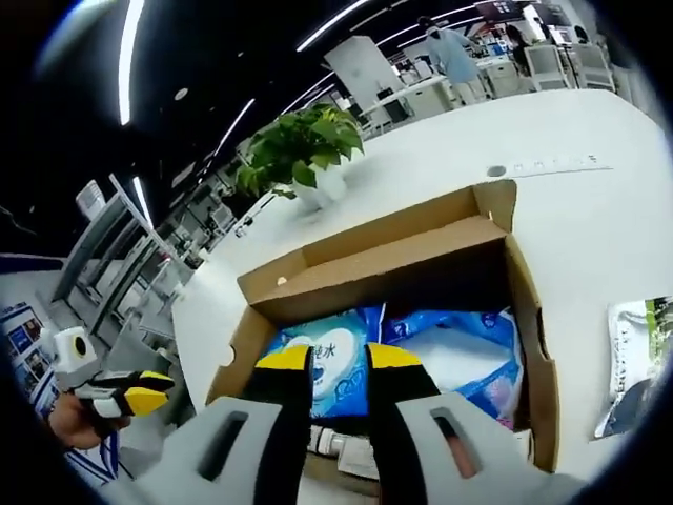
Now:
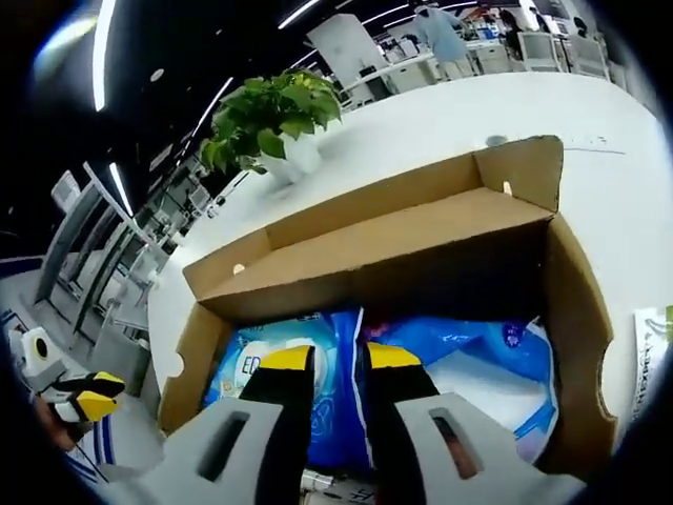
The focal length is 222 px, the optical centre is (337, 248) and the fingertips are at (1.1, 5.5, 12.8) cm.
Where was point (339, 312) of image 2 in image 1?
[368, 307]
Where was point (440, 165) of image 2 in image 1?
[446, 198]
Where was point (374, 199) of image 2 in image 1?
[393, 226]
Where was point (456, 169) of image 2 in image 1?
[458, 201]
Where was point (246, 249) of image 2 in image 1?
[287, 266]
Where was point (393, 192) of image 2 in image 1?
[408, 220]
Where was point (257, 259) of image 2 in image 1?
[296, 273]
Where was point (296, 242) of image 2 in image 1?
[329, 260]
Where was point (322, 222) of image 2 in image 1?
[350, 244]
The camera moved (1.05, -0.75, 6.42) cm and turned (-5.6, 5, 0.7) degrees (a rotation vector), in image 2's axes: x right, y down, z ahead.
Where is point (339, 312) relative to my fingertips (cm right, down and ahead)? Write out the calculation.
In image 1: (368, 307)
Lens distortion: small
Corrected for the turn = (368, 307) rotated by (5.6, -5, -0.7) degrees = (349, 284)
Shift in y = 284 − 312 = -28 px
Pixels from centre = 284 − 248 = 36 px
Depth = (focal length × move down − pixels from centre × move ahead) ÷ shift = (222 × (-0.75) − 36 × 6.42) ÷ (-28) = (-166.5 − 231.12) ÷ (-28) = -397.62 ÷ (-28) = 14.2 cm
Right of the camera = (x − centre x) × depth ÷ focal length = (339 − 337) × 14.2 ÷ 222 = 0.1 cm
Down from the camera = (y − centre y) × depth ÷ focal length = (312 − 248) × 14.2 ÷ 222 = 4.1 cm
From the fingertips = (right, down, depth) − fingertips = (0.1, 4.1, 14.2) − (1.1, 5.5, 12.8) = (-1.0, -1.4, 1.4) cm
Is that point where the fingertips would close? maybe
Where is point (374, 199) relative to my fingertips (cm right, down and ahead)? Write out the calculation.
In image 1: (393, 226)
Lens distortion: small
Corrected for the turn = (393, 226) rotated by (5.6, -5, -0.7) degrees = (373, 204)
Shift in y = 204 − 199 = 5 px, too small to triangulate
Depth ≈ 24.2 cm
Right of the camera ≈ 4.2 cm
Down from the camera ≈ -5.5 cm
From the fingertips = (right, down, depth) − fingertips = (4.2, -5.5, 24.2) − (1.1, 5.5, 12.8) = (3.1, -11.0, 11.4) cm
Is that point where the fingertips would close? no
